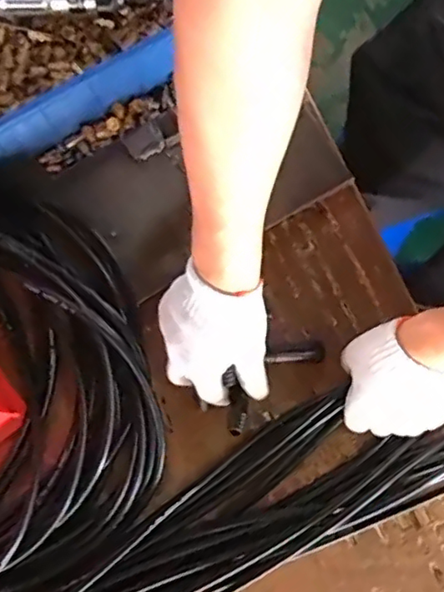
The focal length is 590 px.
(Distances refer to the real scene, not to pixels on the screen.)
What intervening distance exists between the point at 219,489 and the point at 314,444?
0.352 ft

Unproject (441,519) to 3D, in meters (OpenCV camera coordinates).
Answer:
(0.227, 0.231, 0.569)

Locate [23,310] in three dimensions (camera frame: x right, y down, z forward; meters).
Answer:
(-0.197, 0.018, 0.632)

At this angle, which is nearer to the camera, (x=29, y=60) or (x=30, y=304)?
(x=30, y=304)

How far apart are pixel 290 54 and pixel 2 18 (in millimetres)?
411

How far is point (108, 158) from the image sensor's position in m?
0.70

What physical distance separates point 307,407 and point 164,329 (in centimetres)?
16.7

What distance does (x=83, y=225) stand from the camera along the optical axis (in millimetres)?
673

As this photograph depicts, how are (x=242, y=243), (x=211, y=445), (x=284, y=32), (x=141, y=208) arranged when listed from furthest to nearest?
(x=141, y=208)
(x=211, y=445)
(x=242, y=243)
(x=284, y=32)

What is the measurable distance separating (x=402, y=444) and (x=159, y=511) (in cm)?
25.5

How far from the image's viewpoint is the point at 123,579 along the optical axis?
1.847 feet

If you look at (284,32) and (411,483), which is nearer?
(284,32)

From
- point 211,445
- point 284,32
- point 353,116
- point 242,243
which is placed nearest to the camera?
point 284,32

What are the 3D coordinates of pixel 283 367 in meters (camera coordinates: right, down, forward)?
(0.066, 0.077, 0.619)

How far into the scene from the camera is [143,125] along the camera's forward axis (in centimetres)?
70.8

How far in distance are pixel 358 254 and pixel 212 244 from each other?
0.23 meters

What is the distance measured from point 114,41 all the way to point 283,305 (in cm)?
34.7

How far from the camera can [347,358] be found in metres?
0.58

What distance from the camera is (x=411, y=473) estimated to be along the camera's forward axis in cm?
55.8

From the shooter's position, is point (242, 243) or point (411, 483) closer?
point (242, 243)

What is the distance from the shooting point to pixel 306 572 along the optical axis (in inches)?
22.38

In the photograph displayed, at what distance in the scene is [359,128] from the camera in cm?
76.1

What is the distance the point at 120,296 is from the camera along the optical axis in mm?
645
